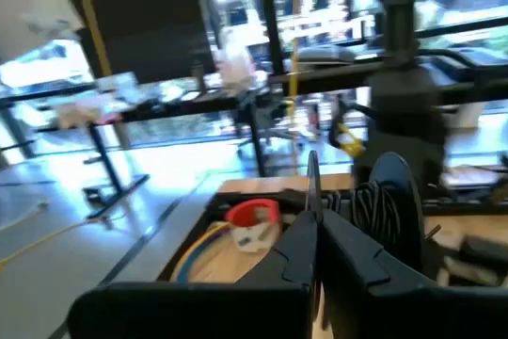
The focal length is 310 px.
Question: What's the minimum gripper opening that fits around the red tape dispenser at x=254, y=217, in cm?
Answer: 9 cm

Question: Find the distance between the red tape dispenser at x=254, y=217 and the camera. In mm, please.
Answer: 553 mm

